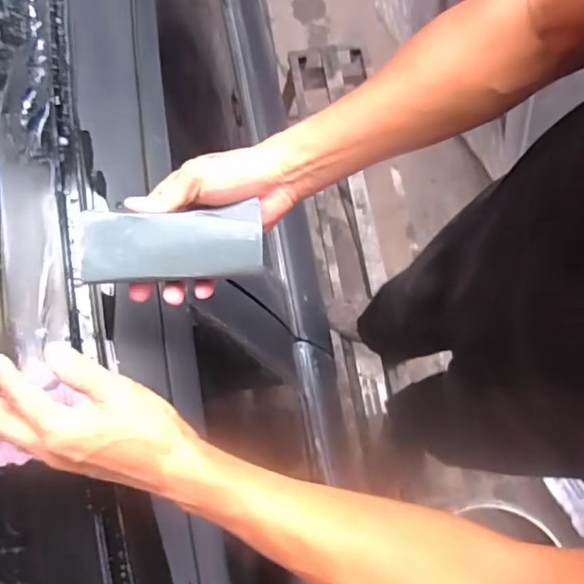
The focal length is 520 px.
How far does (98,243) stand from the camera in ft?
1.312

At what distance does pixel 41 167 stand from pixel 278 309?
0.457 meters

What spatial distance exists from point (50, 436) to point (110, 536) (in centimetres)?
19.6

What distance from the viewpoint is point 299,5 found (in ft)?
7.259

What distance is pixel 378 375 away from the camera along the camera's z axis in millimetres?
1744

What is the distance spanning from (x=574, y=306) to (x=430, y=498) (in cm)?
116.6

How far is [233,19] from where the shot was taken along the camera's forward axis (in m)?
1.138

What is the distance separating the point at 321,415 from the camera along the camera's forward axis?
3.014 feet

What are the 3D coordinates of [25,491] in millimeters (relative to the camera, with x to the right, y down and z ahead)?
(-241, 181, 472)

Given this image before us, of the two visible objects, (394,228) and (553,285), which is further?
(394,228)

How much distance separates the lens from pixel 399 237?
6.602ft

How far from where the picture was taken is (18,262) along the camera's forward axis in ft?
1.715

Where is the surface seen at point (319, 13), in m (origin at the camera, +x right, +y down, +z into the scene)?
(0.117, -1.187, 2.231)

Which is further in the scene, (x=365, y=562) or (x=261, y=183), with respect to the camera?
(x=261, y=183)

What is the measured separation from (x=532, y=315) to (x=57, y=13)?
62.6 centimetres

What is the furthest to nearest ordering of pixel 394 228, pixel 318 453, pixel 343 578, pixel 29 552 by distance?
1. pixel 394 228
2. pixel 318 453
3. pixel 29 552
4. pixel 343 578

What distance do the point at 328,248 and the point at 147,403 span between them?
44.18 inches

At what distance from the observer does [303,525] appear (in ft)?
1.125

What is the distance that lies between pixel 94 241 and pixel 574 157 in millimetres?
336

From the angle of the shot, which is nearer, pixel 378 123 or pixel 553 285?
pixel 553 285

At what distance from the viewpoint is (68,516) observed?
1.576ft

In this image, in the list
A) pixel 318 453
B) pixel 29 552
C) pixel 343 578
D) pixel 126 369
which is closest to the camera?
pixel 343 578

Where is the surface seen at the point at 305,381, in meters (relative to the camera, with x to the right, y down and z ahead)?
(0.025, 0.159, 0.922)
